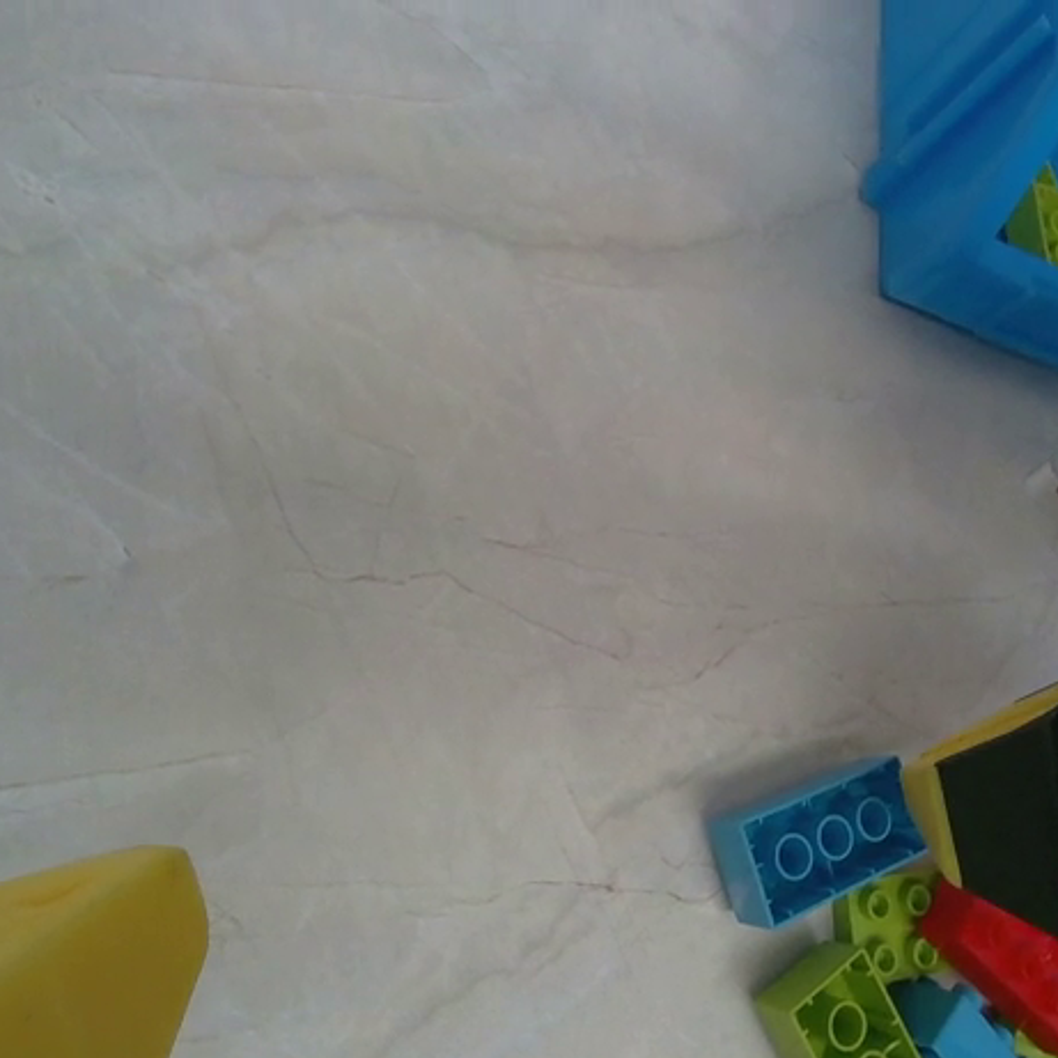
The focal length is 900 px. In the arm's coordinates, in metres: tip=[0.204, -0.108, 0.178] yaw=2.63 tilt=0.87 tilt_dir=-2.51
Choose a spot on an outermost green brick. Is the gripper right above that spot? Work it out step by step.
Outermost green brick: pixel (838, 1033)
Spot straight below the gripper: (360, 866)
Offset right in the picture ≈ 0.138 m
Offset up in the picture ≈ -0.048 m
Picture right, in the arm's axes = (cos(yaw), sin(yaw)) = (cos(2.63), sin(2.63)) = (-0.872, 0.490)
Picture up, in the arm's axes = (-sin(yaw), cos(yaw)) = (-0.490, -0.872)
Move = offset right · picture right + offset up · picture up = 0.138 · (-0.872, 0.490) + (-0.048) · (-0.490, -0.872) = (-0.097, 0.109) m
New position = tip + move = (0.204, -0.108) + (-0.097, 0.109) = (0.107, 0.001) m
Length of the move = √((-0.097)² + 0.109²) = 0.146 m
Lined up (within 0.02 m)? 0.146 ≥ 0.02, so no
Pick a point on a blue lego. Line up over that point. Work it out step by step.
Blue lego: pixel (792, 850)
Spot straight below the gripper: (360, 866)
Offset right in the picture ≈ 0.122 m
Offset up in the picture ≈ 0.003 m
Picture right, in the arm's axes = (cos(yaw), sin(yaw)) = (cos(2.63), sin(2.63)) = (-0.872, 0.490)
Picture up, in the arm's axes = (-sin(yaw), cos(yaw)) = (-0.490, -0.872)
Move = offset right · picture right + offset up · picture up = 0.122 · (-0.872, 0.490) + 0.003 · (-0.490, -0.872) = (-0.108, 0.057) m
New position = tip + move = (0.204, -0.108) + (-0.108, 0.057) = (0.096, -0.051) m
Length of the move = √((-0.108)² + 0.057²) = 0.122 m
Lined up already (within 0.02 m)? 0.122 ≥ 0.02, so no
